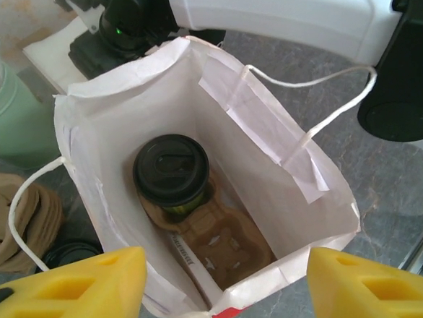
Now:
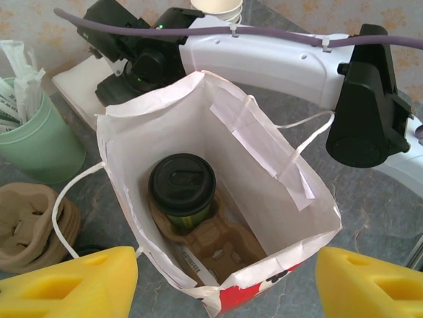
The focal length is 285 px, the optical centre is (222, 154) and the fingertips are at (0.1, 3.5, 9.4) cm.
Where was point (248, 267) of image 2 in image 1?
[246, 280]
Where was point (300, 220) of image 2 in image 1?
[309, 212]
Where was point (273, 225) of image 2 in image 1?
[275, 214]
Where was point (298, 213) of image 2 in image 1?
[306, 205]
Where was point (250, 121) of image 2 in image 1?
[248, 97]
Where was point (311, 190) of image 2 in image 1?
[325, 181]
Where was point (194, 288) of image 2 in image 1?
[180, 314]
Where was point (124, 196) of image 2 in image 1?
[95, 194]
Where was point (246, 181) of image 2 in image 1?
[245, 163]
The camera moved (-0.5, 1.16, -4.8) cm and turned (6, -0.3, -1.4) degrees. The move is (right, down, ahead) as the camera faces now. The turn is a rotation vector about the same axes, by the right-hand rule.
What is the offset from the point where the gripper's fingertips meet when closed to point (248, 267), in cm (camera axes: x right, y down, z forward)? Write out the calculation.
Match in image 1: (246, 280)
Lens distortion: small
Corrected for the turn = (246, 280) rotated by (-6, 0.3, 1.4) degrees = (245, 318)
Shift in y = 318 - 267 = 51 px
Pixels from centre = 318 - 154 = 164 px
Depth = (focal length * move down - pixels from centre * move ahead) / shift = (285 * 1.16 - 164 * (-4.8)) / 51 = (330.6 - (-787.2)) / 51 = 1117.8 / 51 = 21.9 cm
Right of the camera = (x - centre x) * depth / focal length = (248 - 222) * 21.9 / 285 = 2.0 cm
Down from the camera = (y - centre y) * depth / focal length = (267 - 154) * 21.9 / 285 = 8.7 cm
Offset = (right, down, depth) - fingertips = (2.0, 8.7, 21.9) - (0.1, 3.5, 9.4) = (1.9, 5.2, 12.5) cm
Is that point where the fingertips would close? no
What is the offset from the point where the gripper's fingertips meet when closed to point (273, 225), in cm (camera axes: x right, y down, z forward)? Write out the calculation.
Match in image 1: (275, 214)
Lens distortion: small
Corrected for the turn = (275, 214) rotated by (-6, 0.3, 1.4) degrees = (276, 247)
Shift in y = 247 - 225 = 22 px
Pixels from centre = 247 - 154 = 93 px
Depth = (focal length * move down - pixels from centre * move ahead) / shift = (285 * 1.16 - 93 * (-4.8)) / 22 = (330.6 - (-446.4)) / 22 = 777 / 22 = 35.3 cm
Right of the camera = (x - centre x) * depth / focal length = (273 - 222) * 35.3 / 285 = 6.3 cm
Down from the camera = (y - centre y) * depth / focal length = (225 - 154) * 35.3 / 285 = 8.8 cm
Offset = (right, down, depth) - fingertips = (6.3, 8.8, 35.3) - (0.1, 3.5, 9.4) = (6.2, 5.3, 25.9) cm
Is that point where the fingertips would close? no
